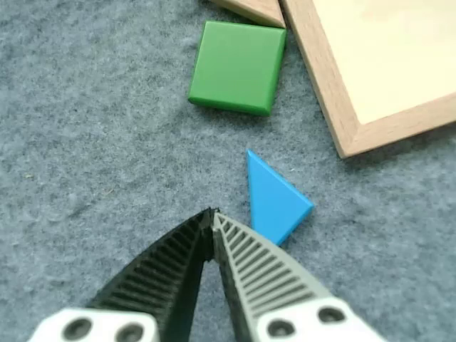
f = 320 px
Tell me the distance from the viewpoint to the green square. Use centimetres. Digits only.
13.3
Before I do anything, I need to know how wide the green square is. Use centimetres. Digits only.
3.5
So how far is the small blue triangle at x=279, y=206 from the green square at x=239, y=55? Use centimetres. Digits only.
6.4
